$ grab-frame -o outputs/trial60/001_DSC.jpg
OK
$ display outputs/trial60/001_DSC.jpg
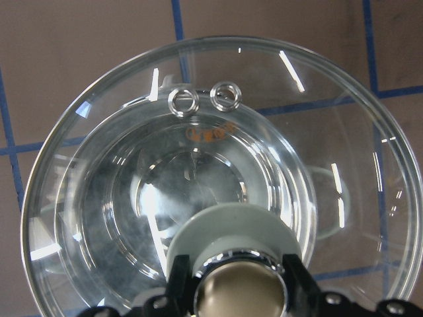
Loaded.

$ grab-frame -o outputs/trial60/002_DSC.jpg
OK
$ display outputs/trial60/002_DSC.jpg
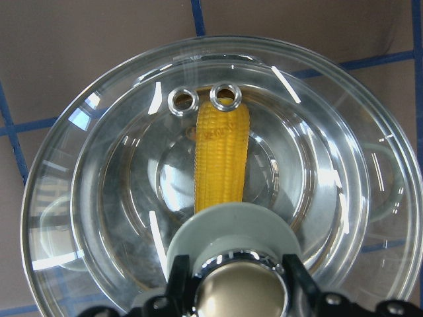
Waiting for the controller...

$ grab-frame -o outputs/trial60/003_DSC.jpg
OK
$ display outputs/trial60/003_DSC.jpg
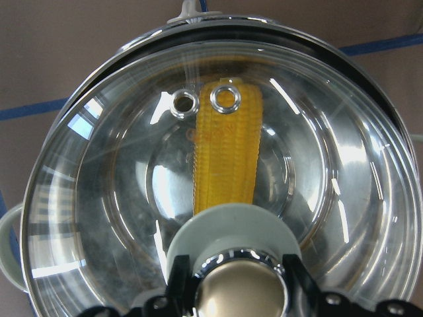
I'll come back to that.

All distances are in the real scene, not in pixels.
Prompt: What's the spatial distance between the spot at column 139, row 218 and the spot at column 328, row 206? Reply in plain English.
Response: Straight line: 16.7 centimeters.

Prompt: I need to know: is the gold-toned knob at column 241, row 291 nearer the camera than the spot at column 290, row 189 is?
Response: yes

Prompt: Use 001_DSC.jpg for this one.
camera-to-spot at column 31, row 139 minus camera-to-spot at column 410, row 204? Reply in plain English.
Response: Depth difference is 19.8 centimeters.

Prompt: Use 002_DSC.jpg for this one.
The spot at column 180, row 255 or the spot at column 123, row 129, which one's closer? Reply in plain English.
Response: The spot at column 180, row 255 is the nearer one.

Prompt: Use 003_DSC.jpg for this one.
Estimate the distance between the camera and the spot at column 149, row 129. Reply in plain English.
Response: The camera is 24.2 centimeters from the spot at column 149, row 129.

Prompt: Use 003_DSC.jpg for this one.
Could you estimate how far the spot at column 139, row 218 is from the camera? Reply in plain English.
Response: I'd say 27.0 centimeters.

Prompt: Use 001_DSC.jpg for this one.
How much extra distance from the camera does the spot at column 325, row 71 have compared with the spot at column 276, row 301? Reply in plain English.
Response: That's about 5.2 centimeters.

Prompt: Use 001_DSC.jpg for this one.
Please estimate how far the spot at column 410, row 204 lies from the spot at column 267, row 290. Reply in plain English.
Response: Around 11.9 centimeters, point to point.

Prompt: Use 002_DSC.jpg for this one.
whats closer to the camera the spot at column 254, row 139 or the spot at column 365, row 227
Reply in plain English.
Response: The spot at column 365, row 227 sits closer.

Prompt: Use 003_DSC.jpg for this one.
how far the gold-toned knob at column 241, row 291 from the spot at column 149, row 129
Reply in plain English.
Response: Looks like 14.9 centimeters.

